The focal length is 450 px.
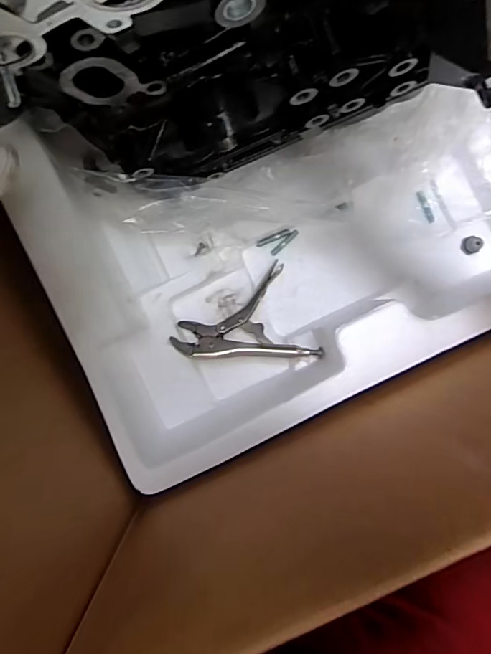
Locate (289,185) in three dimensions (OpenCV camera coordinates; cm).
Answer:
(5.3, -17.0, 54.3)

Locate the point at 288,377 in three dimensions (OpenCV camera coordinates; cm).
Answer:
(5.4, 6.3, 56.0)

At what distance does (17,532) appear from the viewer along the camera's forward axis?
28.0 centimetres

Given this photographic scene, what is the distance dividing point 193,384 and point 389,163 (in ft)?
1.204

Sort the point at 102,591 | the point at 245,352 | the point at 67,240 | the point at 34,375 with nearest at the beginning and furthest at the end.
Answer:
the point at 102,591 → the point at 34,375 → the point at 67,240 → the point at 245,352

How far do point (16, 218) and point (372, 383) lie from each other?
368mm

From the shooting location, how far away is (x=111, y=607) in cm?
28.8

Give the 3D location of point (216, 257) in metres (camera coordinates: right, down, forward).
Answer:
(-0.036, -0.086, 0.565)

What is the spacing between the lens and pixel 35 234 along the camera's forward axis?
16.62 inches

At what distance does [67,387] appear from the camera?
1.332ft

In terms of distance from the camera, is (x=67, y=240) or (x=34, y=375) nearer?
(x=34, y=375)

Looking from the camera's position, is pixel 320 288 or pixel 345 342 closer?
pixel 345 342

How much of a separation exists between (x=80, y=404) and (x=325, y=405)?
231 mm

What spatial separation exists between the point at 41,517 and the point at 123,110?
0.312 meters

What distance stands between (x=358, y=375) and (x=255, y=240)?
0.761ft

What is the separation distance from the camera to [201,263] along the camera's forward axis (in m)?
0.556

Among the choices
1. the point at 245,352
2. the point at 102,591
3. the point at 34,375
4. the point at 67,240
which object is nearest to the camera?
the point at 102,591

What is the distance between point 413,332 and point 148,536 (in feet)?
0.990

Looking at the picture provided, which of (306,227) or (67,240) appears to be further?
(306,227)

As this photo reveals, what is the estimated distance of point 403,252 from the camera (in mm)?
621

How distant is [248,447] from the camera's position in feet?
1.452

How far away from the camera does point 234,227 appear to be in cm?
55.6

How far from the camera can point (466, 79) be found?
0.382 meters
